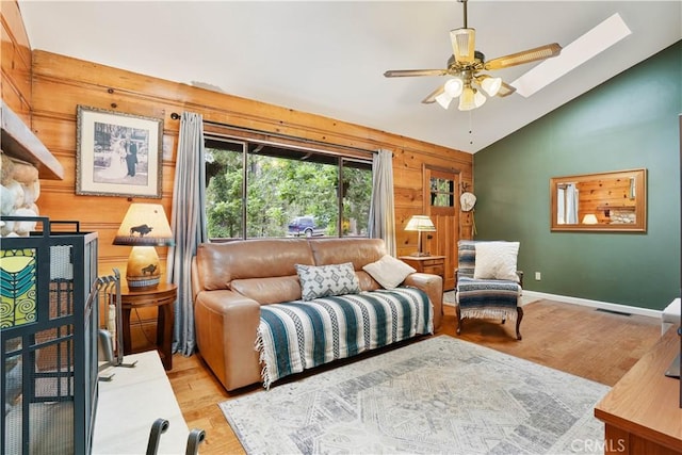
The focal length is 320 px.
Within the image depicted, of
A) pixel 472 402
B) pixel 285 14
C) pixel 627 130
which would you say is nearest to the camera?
pixel 472 402

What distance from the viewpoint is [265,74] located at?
293 cm

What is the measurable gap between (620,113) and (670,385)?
4.46m

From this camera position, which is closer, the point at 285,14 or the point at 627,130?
the point at 285,14

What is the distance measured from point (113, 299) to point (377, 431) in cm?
171

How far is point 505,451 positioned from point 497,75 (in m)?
3.62

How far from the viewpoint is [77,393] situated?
0.74m

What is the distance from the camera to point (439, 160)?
17.2 feet

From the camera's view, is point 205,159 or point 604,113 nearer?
point 205,159

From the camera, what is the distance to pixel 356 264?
3.50m

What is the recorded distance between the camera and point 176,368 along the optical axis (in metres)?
2.48

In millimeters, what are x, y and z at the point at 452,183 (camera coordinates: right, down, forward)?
(1925, -755, 5508)

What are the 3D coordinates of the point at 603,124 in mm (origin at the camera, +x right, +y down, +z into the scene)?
(3550, -1397, 4305)

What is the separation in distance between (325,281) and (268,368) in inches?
37.8

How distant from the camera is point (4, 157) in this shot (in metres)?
0.78

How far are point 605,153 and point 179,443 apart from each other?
550 cm

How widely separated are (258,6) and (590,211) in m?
4.95

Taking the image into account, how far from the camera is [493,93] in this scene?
8.21 feet

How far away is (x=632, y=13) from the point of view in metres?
3.16

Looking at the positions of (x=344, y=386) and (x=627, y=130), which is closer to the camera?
(x=344, y=386)

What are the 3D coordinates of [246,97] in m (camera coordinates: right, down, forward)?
(-0.95, -1.31, 3.22)

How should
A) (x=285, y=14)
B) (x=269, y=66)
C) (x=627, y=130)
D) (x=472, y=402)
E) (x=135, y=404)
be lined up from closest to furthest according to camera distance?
(x=135, y=404) → (x=472, y=402) → (x=285, y=14) → (x=269, y=66) → (x=627, y=130)

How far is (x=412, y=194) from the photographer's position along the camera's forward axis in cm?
482
